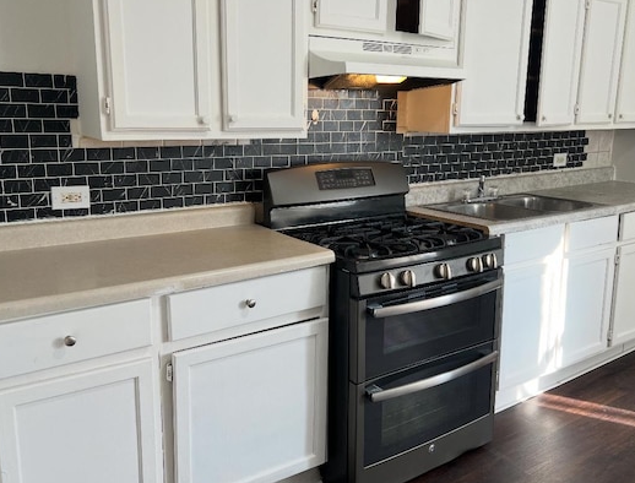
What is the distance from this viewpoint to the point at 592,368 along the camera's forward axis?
3.39 meters

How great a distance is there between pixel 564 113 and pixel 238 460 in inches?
94.9

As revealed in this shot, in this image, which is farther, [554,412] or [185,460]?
[554,412]

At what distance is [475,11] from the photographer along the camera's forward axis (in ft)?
8.80

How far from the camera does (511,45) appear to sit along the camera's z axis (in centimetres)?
284

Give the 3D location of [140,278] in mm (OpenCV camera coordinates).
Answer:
(-513, 108, 1792)

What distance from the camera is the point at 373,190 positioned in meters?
2.77

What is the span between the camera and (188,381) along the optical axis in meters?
1.90

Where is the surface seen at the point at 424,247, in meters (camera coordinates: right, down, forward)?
(0.40, 0.02, 2.24)

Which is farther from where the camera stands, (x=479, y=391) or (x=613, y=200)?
(x=613, y=200)

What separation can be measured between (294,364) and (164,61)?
110 centimetres

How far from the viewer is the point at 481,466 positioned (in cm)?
249

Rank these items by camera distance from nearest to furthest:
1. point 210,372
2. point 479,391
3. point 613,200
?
point 210,372 → point 479,391 → point 613,200

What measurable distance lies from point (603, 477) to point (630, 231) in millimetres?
1413

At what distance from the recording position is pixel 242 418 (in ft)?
6.69

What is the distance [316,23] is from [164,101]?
66 cm

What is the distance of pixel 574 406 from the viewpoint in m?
2.98

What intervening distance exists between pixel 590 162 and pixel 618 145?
293 mm

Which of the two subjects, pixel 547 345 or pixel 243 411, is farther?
pixel 547 345

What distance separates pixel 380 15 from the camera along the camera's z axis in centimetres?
242

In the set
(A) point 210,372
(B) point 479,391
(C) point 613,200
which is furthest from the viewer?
(C) point 613,200

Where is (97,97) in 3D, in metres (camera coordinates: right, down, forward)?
(-0.70, -0.46, 1.95)

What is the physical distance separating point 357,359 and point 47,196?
1230mm
